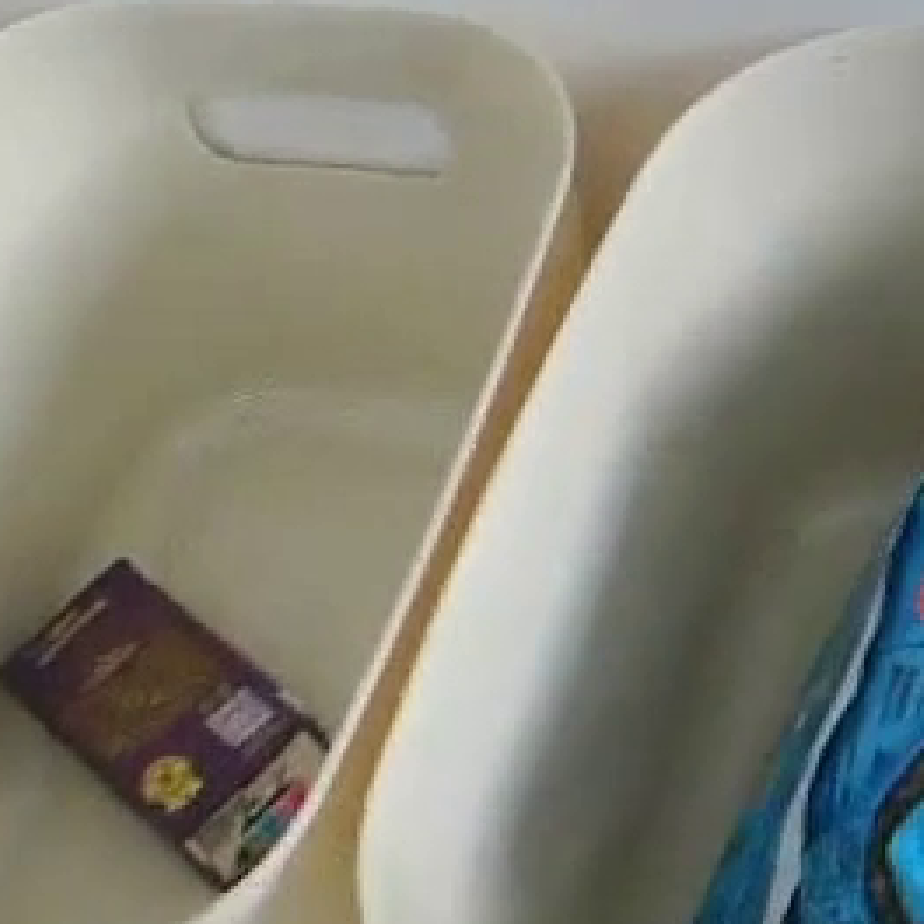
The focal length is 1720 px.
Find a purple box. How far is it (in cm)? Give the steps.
Position in the image: (148, 698)
Edges: (109, 786), (236, 651)
Apparent size = sqrt((236 - 109)**2 + (786 - 651)**2) = 185 px
True size ~ 4.9 cm
Depth = focal length * true size / apparent size = 1720 * 4.9 / 185 = 45.6 cm
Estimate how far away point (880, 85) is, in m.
0.353
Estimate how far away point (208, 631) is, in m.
0.471
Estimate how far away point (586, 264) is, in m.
0.376
